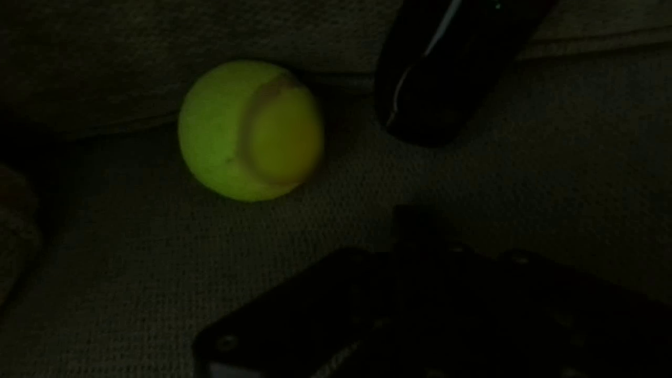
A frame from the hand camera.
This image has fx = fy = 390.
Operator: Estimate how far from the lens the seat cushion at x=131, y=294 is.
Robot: 0.16 m.
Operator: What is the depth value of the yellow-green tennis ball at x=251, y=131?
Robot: 0.15 m.
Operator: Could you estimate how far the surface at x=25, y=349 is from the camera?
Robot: 0.16 m.
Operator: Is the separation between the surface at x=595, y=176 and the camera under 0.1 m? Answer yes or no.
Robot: No.
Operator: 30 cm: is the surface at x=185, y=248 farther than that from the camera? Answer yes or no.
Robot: No.
